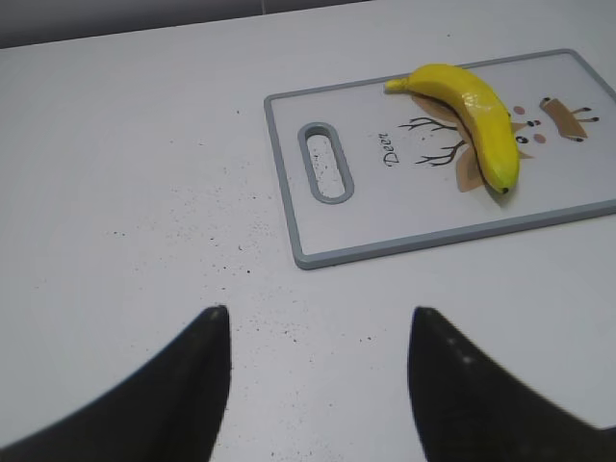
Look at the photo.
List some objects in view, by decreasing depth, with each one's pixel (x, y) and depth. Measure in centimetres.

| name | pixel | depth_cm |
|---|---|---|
| yellow banana | [486, 118] | 42.6 |
| white cutting board | [416, 183] | 42.6 |

